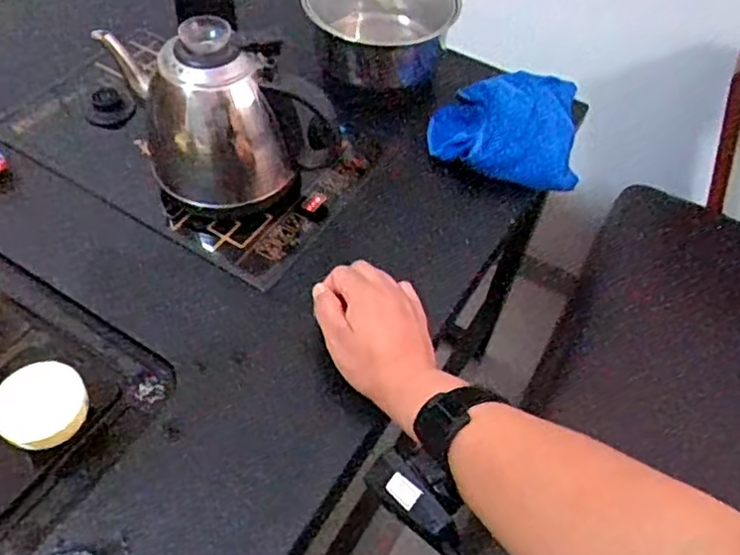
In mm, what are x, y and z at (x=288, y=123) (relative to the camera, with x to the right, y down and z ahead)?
(-73, -138, 571)

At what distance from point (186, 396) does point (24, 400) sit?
0.113m

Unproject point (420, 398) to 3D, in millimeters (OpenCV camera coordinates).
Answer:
(34, 82, 429)

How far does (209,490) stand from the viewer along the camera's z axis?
0.458m

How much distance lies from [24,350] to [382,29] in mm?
500

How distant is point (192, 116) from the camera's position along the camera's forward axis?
548 mm

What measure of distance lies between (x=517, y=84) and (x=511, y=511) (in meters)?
0.462

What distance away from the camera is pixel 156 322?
0.540m

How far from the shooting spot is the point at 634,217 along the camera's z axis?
0.936 metres

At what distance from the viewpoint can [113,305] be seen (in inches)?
21.65

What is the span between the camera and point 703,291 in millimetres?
854

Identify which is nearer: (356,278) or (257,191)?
(356,278)

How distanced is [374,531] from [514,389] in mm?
692

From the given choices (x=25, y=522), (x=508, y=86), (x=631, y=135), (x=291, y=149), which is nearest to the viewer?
(x=25, y=522)

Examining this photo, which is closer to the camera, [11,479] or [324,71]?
[11,479]

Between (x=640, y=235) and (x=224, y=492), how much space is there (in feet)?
2.359

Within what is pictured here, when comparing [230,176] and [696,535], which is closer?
[696,535]

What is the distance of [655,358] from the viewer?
3.031 feet

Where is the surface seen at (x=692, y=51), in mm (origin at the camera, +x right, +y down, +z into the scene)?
(455, -320, 899)

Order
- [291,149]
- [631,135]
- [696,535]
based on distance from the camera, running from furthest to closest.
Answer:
[631,135] > [291,149] > [696,535]

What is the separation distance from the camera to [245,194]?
610 millimetres

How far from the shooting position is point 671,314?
92.9cm

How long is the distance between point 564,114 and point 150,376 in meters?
0.490
